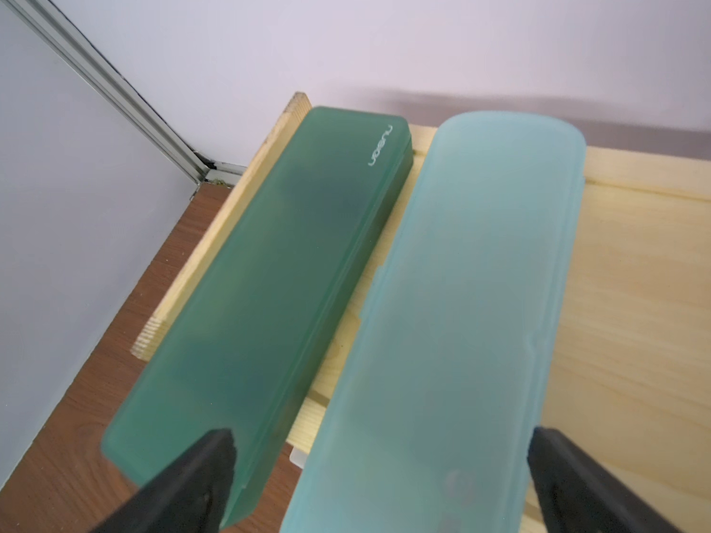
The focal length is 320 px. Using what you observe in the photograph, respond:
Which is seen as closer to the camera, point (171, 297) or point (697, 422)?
point (697, 422)

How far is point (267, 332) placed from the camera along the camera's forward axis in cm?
14.6

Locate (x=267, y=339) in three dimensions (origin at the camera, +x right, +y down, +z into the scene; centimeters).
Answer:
(-3.9, 3.0, 14.4)

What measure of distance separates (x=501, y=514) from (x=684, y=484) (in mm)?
68

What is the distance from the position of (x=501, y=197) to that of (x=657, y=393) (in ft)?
0.31

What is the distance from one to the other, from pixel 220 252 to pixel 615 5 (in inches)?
10.21

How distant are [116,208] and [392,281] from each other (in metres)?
0.58

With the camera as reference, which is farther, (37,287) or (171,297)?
(37,287)

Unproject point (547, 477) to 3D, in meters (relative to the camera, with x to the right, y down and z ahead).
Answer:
(0.053, 0.054, 0.086)

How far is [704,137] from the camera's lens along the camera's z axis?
21.6cm

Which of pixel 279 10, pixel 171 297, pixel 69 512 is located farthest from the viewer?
pixel 69 512

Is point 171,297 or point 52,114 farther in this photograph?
point 52,114

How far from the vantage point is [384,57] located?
0.862ft

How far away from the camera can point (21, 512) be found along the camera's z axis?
0.42 meters

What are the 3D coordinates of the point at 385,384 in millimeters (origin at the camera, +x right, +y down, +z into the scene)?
(13, 45, 129)

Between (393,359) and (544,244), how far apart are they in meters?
0.08

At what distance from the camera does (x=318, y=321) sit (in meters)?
0.14

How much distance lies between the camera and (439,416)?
0.12m

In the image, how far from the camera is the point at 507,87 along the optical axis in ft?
0.80

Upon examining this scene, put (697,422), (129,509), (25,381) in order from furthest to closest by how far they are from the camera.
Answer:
(25,381), (697,422), (129,509)

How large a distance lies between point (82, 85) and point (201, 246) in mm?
458

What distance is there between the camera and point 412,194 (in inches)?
6.64

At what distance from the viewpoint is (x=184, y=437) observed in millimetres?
136
